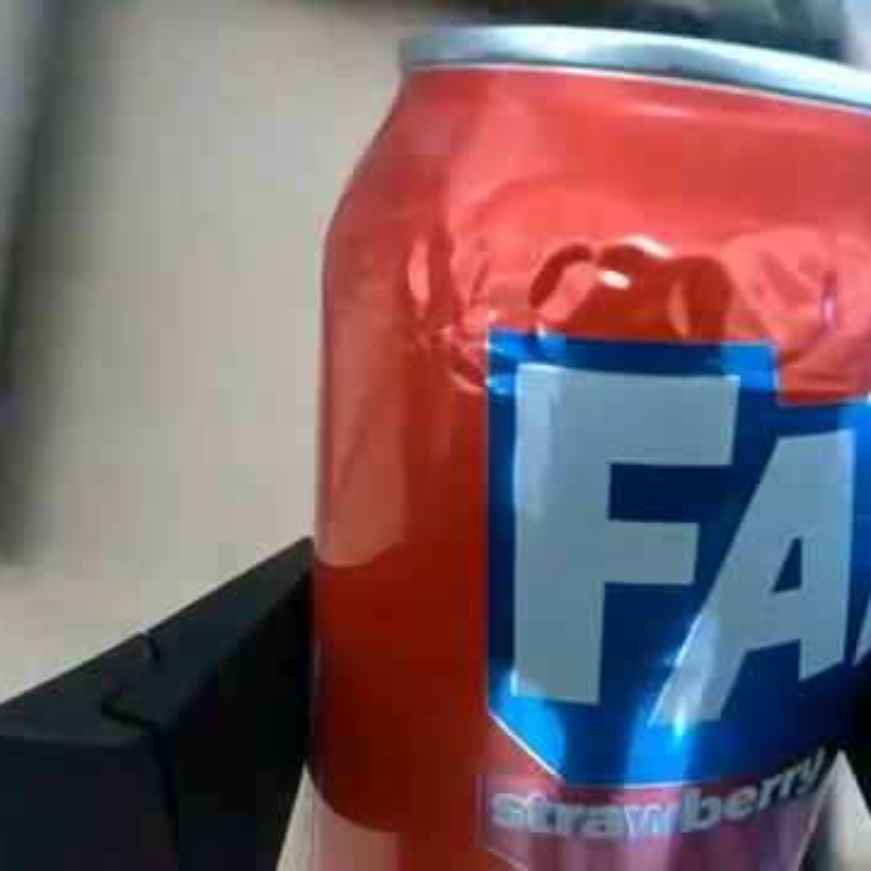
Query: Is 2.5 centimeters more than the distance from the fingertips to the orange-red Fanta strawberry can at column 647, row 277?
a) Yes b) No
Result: b
